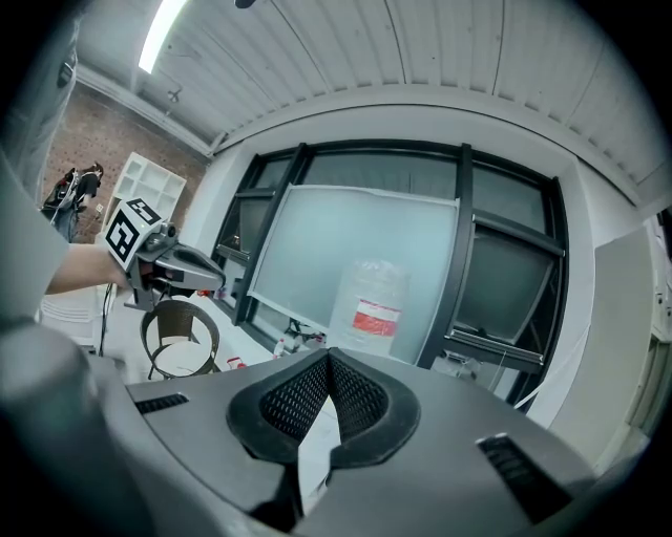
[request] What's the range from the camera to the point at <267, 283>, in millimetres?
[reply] around 1479 millimetres
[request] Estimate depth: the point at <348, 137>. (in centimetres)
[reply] around 134.4 centimetres
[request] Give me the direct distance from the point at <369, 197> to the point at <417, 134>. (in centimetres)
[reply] around 73.9 centimetres
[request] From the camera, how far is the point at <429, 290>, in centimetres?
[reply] around 96.2 centimetres
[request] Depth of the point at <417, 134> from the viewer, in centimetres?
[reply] around 103.4 centimetres
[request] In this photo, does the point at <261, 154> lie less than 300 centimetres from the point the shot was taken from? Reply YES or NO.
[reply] YES
